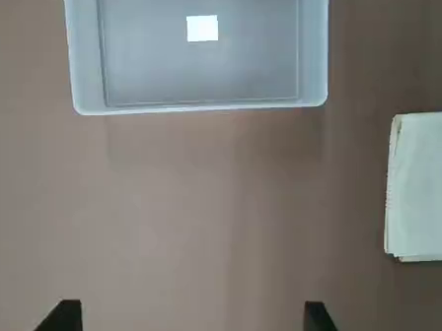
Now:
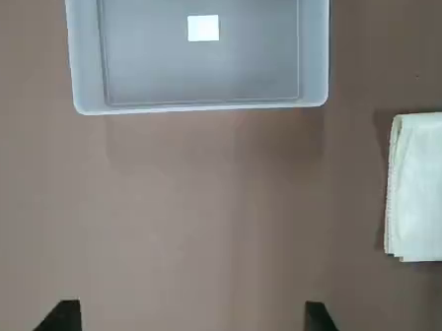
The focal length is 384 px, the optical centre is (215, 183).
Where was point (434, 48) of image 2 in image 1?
[433, 48]
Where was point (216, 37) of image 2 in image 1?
[215, 38]
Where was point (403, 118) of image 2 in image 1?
[402, 118]
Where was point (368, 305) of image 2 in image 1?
[367, 305]
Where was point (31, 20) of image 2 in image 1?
[29, 20]
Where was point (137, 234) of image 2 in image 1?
[137, 235]
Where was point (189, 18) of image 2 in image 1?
[188, 18]
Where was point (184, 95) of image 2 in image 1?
[184, 95]
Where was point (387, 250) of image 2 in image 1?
[386, 250]
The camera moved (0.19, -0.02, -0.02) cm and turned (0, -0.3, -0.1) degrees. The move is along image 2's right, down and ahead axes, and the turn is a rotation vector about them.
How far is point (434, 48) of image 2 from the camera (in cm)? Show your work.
In image 1: (433, 48)
Lens distortion: small
Without the rotation = (433, 48) rotated by (0, 0.3, 0.1) degrees = (436, 48)
Shift in x = 436 - 434 = 2 px, too small to triangulate
Depth ≈ 57.0 cm
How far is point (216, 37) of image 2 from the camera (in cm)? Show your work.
In image 1: (215, 38)
Lens distortion: small
Without the rotation = (215, 38) rotated by (0, 0.3, 0.1) degrees = (217, 38)
Shift in x = 217 - 216 = 1 px, too small to triangulate
Depth ≈ 56.7 cm
